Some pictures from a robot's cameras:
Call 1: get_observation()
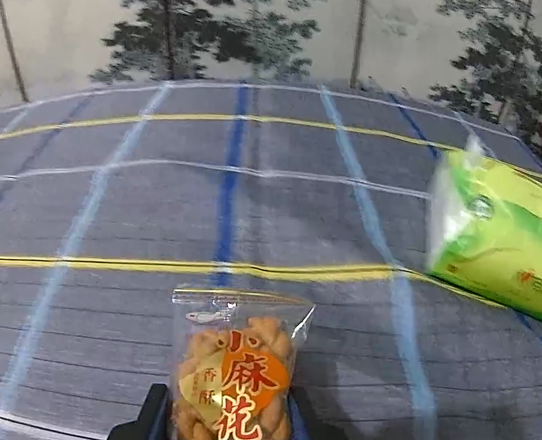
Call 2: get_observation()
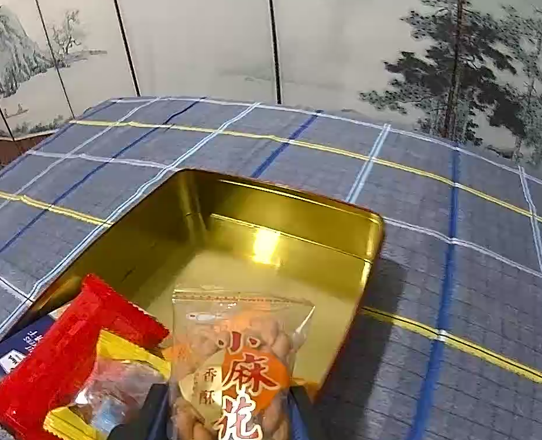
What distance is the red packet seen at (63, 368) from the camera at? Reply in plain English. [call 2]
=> Looks like 13.9 centimetres.
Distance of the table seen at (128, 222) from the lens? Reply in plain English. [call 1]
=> 23.0 centimetres or so.
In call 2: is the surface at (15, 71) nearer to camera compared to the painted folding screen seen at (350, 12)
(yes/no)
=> no
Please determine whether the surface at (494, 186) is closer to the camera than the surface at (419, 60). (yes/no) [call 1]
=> yes
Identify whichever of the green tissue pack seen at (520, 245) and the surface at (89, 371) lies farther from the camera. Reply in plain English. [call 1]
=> Farther: the green tissue pack seen at (520, 245)
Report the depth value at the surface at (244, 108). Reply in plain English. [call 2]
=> It's about 55.4 centimetres away.
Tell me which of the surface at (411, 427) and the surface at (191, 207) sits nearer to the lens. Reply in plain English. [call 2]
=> Looks like the surface at (411, 427).
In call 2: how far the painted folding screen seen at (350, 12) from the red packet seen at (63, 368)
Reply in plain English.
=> Somewhere around 95.2 centimetres.
